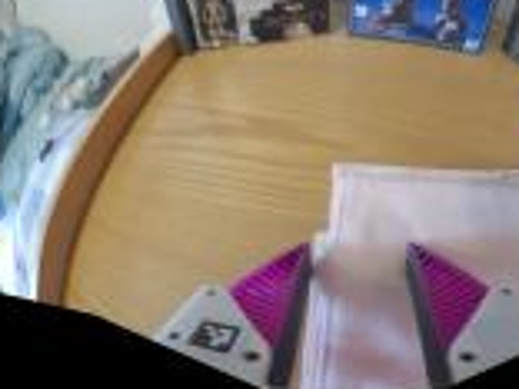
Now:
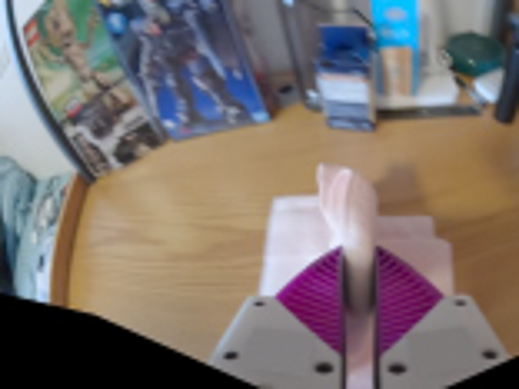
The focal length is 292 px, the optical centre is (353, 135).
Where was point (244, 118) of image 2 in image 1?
[455, 39]
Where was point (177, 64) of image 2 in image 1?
out of view
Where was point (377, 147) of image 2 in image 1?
out of view
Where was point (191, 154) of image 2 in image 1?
[379, 55]
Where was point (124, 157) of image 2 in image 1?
[265, 32]
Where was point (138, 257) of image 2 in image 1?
[293, 164]
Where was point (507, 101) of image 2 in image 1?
out of view
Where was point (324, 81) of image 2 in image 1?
out of view
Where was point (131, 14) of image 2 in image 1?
out of view
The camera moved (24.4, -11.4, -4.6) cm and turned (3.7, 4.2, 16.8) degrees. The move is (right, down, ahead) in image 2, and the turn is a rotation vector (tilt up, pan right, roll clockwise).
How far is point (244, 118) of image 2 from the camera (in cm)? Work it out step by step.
Match in image 1: (455, 39)
Lens distortion: too large to triangulate
Depth by eye ≈ 43.5 cm
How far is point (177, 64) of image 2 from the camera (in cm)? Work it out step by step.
Match in image 1: out of view, so can't triangulate
Depth by eye ≈ 33.9 cm
